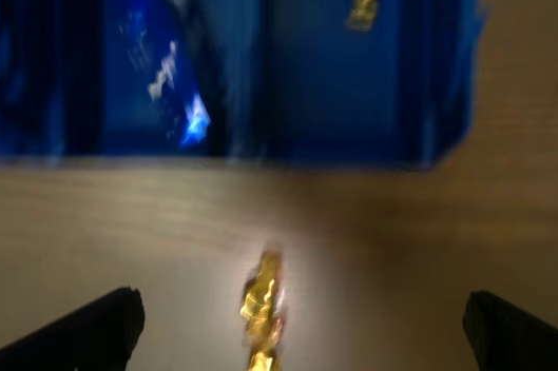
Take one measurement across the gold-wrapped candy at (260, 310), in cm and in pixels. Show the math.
Actual size ≈ 2.7 cm
Endpoints: (241, 310), (282, 310)
Size in pixels = 282 − 241 = 41 px
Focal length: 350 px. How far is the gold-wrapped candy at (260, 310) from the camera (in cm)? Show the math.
Distance from the camera = focal length × actual size ÷ size in pixels = 350 × 2.7 ÷ 41 = 23.0 cm
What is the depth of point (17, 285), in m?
0.213
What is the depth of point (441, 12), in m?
0.161
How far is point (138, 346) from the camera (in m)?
0.221
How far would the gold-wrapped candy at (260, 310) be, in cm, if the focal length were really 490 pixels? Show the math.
Distance from the camera = focal length × actual size ÷ size in pixels = 490 × 2.7 ÷ 41 = 32.3 cm
